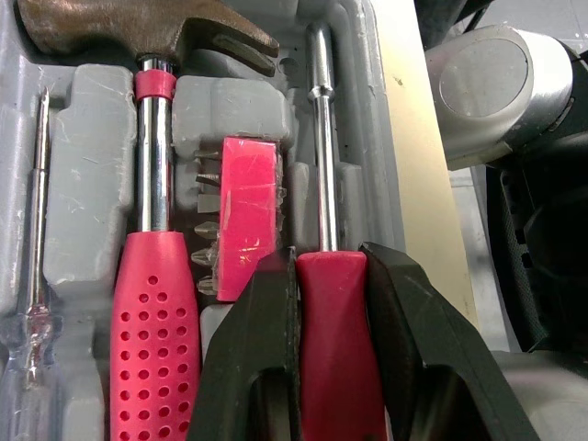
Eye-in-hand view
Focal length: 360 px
**What's the distance from my viewpoint to point (388,197)?**
0.111 m.

**From this vantage point, how far off is point (300,45)?**
0.125 m.

**please estimate depth for point (219,57)**
0.120 m.

**Give me the depth of point (389,321).**
0.072 m.

**Estimate the distance from the camera to point (96,14).**
0.103 m.

**I want to know how far point (505,152) is from the camera.**
0.257 m.

**Please compute the straight-line distance between point (261,323) and point (388,197).**
0.063 m.

